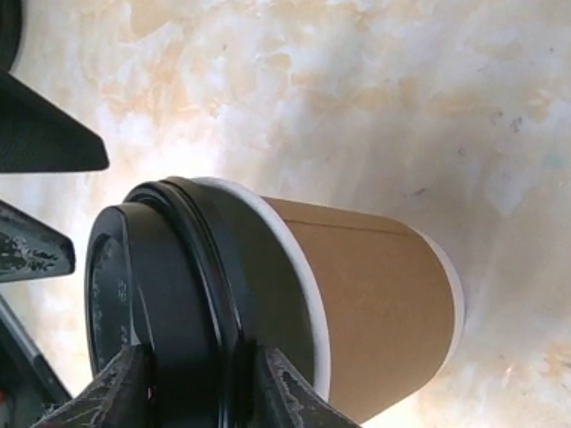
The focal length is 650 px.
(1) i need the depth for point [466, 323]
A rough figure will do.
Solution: 0.22 m.
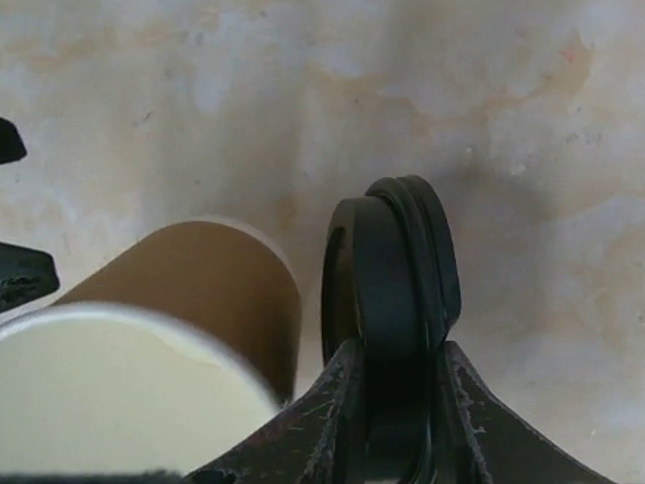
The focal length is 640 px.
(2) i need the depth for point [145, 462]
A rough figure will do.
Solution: 0.16 m.
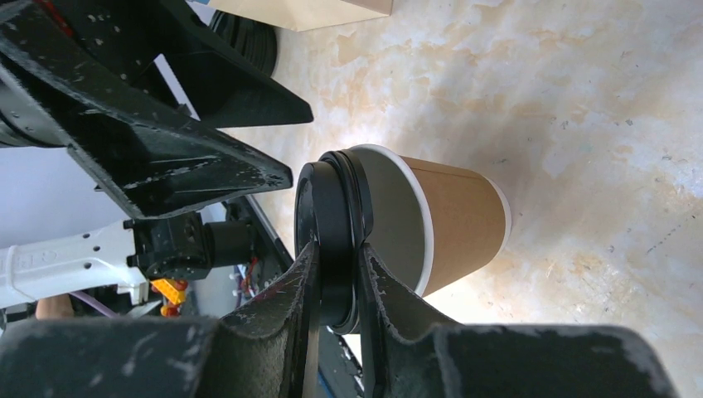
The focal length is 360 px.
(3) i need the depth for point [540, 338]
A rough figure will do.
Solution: 0.03 m.
